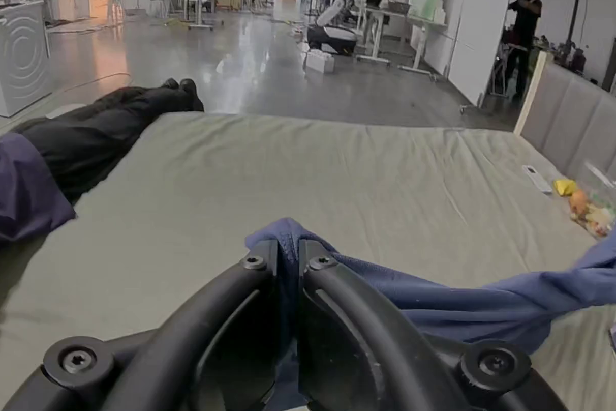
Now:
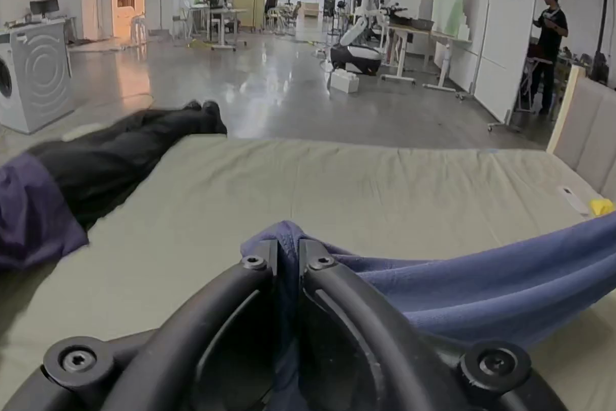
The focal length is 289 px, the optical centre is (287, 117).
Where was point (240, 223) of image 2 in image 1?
[216, 192]
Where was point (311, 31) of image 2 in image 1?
[288, 11]
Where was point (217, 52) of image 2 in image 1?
[194, 31]
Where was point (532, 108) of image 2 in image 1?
[506, 93]
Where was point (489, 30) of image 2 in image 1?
[464, 15]
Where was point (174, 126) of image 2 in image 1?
[152, 103]
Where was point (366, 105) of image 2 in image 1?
[341, 85]
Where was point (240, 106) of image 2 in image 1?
[216, 85]
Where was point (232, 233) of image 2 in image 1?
[209, 202]
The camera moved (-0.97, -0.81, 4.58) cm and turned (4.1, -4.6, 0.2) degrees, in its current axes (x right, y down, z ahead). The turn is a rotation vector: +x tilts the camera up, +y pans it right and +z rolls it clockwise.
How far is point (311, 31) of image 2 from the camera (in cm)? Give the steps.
Same point in image 1: (288, 11)
Lens distortion: small
Without the rotation = (288, 11) rotated by (-4.1, 4.6, -0.2) degrees = (311, 34)
Parallax in y = 34 - 31 = 3 px, too small to triangulate
Depth by eye ≈ 656.0 cm
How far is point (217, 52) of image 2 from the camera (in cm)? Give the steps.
Same point in image 1: (194, 31)
Lens distortion: too large to triangulate
Depth by eye ≈ 494.9 cm
